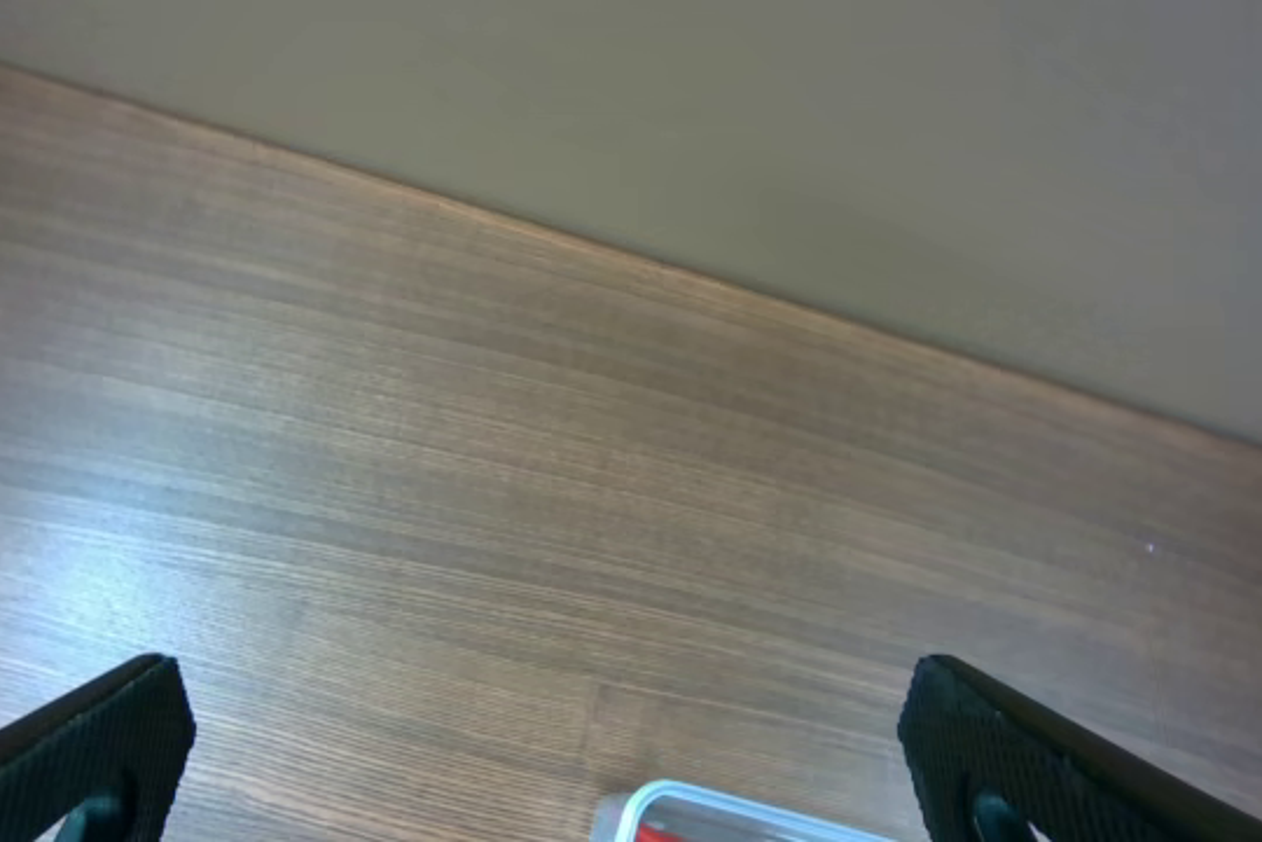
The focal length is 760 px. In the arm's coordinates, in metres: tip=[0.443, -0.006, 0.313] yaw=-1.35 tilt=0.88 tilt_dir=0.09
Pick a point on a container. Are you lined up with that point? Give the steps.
Container: at (669, 796)
Going straight down, the gripper lands at: (446, 742)
Offset right in the image ≈ 0.086 m
Offset up in the image ≈ -0.021 m
Image right, in the arm's axes = (cos(yaw), sin(yaw)) = (cos(-1.35), sin(-1.35)) = (0.219, -0.976)
Image up, in the arm's axes = (-sin(yaw), cos(yaw)) = (0.976, 0.219)
Move = offset right × image right + offset up × image up = 0.086 × (0.219, -0.976) + (-0.021) × (0.976, 0.219) = (-0.002, -0.089) m
New position = tip + move = (0.443, -0.006) + (-0.002, -0.089) = (0.441, -0.095) m
Distance to move = √((-0.002)² + (-0.089)²) = 0.089 m
Lined up (within 0.02 m)? 0.089 ≥ 0.02, so no
